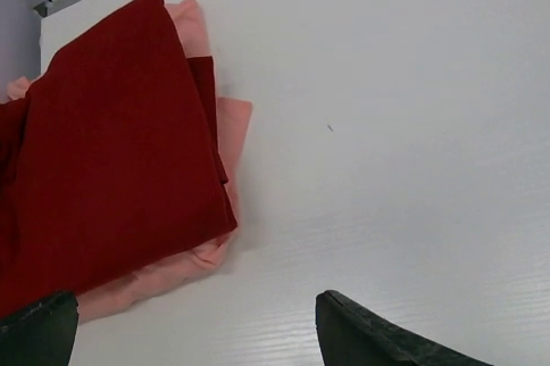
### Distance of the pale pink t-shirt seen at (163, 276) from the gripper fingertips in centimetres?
18.9

